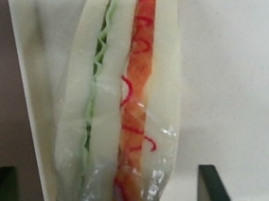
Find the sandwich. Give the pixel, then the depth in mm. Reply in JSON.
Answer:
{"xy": [118, 146], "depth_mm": 153}

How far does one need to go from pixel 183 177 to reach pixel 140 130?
91mm

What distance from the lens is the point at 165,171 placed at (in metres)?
0.15

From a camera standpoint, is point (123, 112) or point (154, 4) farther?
point (154, 4)

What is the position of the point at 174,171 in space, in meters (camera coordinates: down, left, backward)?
(0.043, -0.025, -0.234)

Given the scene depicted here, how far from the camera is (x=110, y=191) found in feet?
0.48

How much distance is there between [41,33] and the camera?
0.21m

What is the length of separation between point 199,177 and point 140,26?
7.8cm

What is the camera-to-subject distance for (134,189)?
5.77 inches

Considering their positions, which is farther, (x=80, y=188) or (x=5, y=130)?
(x=5, y=130)

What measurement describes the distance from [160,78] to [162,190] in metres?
0.05

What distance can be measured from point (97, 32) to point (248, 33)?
82 millimetres

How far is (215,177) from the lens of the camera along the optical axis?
0.465ft

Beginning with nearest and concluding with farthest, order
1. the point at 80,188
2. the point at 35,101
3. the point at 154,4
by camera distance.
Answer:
the point at 80,188, the point at 154,4, the point at 35,101

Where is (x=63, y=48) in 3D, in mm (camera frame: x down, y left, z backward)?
(-30, 41, -210)

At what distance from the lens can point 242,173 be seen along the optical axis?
23.0 cm

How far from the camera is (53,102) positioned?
224 mm

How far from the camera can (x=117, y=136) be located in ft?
0.51
